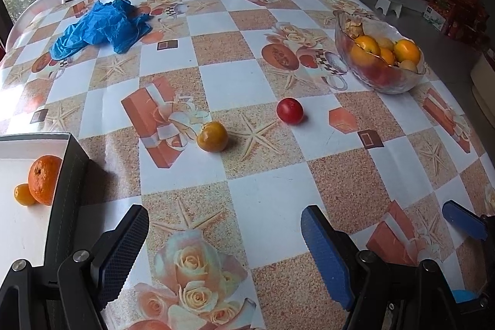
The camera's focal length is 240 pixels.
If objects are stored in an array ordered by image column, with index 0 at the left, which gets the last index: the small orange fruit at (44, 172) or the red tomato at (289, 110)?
the red tomato
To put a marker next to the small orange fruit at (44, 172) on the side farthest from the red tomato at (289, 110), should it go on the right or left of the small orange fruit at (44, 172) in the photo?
left
